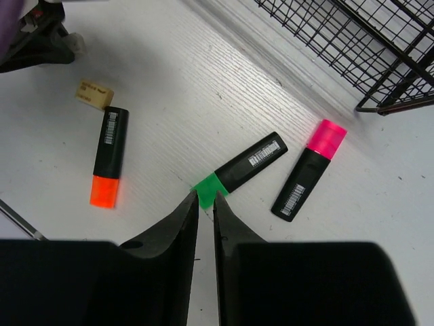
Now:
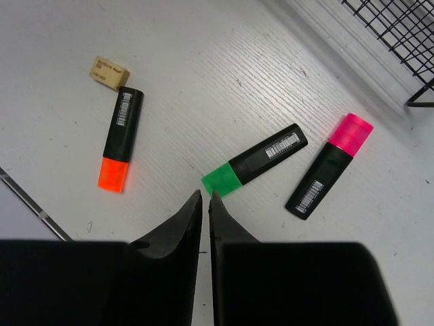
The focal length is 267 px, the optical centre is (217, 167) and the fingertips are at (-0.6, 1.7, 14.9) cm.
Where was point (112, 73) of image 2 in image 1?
[97, 94]
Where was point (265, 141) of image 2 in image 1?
[248, 150]
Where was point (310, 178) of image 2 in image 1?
[293, 183]
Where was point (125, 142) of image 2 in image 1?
[114, 160]
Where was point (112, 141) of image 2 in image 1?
[101, 159]
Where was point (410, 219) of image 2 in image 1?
[387, 213]
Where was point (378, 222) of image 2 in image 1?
[358, 219]
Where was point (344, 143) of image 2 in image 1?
[321, 148]
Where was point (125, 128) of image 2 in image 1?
[113, 146]
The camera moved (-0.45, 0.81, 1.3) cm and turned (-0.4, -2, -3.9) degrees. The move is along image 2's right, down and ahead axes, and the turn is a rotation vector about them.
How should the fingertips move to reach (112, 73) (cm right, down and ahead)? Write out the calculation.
In image 1: (97, 94)
Lens distortion: small
Corrected for the turn = (97, 94) rotated by (0.4, 2, 3.9) degrees = (113, 85)
Parallax in y = 85 - 73 = 12 px
Pixels from centre = 85 - 167 = -82 px
Depth = (focal length * move down - pixels from centre * move ahead) / parallax = (267 * 0.81 - (-82) * 1.3) / 12 = (216.27 - (-106.6)) / 12 = 322.87 / 12 = 26.9 cm
Right of the camera = (x - centre x) * depth / focal length = (112 - 217) * 26.9 / 267 = -10.6 cm
Down from the camera = (y - centre y) * depth / focal length = (73 - 167) * 26.9 / 267 = -9.5 cm
Offset = (right, down, depth) - fingertips = (-10.6, -9.5, 26.9) - (-0.6, 1.7, 14.9) = (-10.0, -11.2, 12.0) cm
Is that point where the fingertips would close? no
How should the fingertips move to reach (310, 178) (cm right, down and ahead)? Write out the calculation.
In image 1: (293, 183)
Lens distortion: small
Corrected for the turn = (293, 183) rotated by (0.4, 2, 3.9) degrees = (302, 187)
Parallax in y = 187 - 178 = 9 px, too small to triangulate
Depth ~ 24.5 cm
Right of the camera ~ 8.7 cm
Down from the camera ~ 1.1 cm
Offset = (right, down, depth) - fingertips = (8.7, 1.1, 24.5) - (-0.6, 1.7, 14.9) = (9.3, -0.6, 9.6) cm
Is that point where the fingertips would close? no
